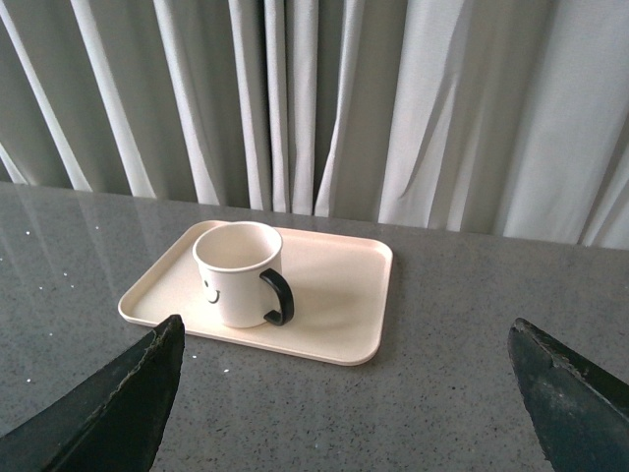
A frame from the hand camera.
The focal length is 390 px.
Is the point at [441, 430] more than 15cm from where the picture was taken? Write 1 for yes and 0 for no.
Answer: 1
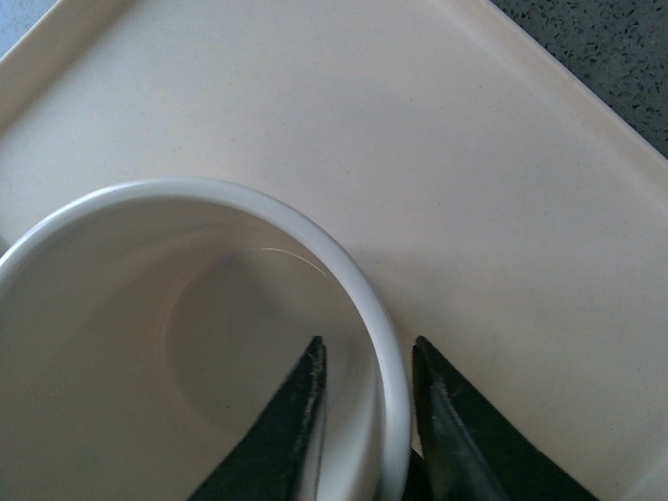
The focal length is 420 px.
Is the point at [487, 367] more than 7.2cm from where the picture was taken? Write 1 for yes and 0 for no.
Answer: 1
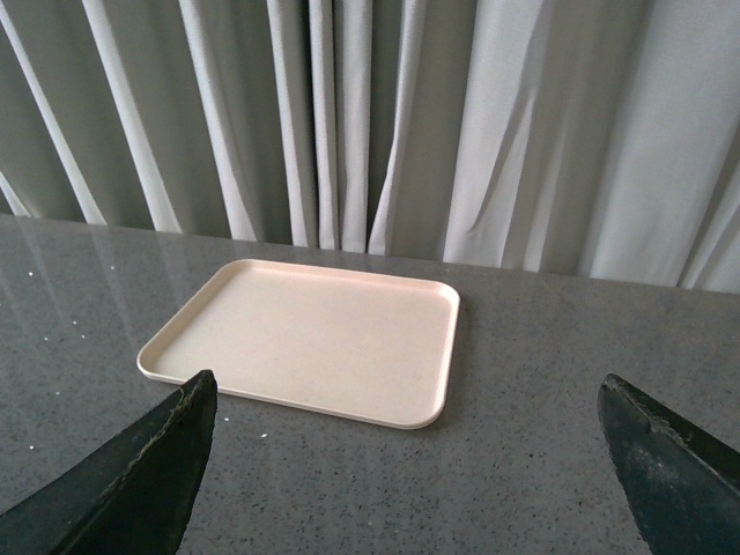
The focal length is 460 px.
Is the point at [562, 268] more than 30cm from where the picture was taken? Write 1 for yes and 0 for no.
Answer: 1
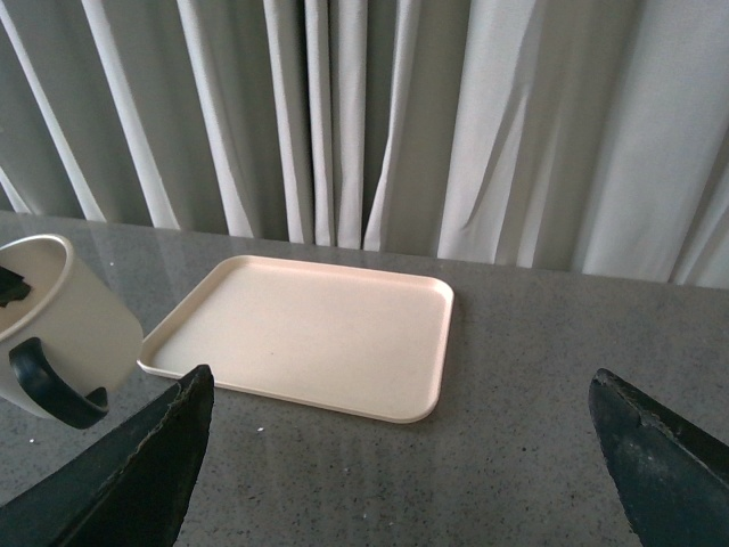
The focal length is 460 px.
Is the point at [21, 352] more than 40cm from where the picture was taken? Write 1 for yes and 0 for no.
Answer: 0
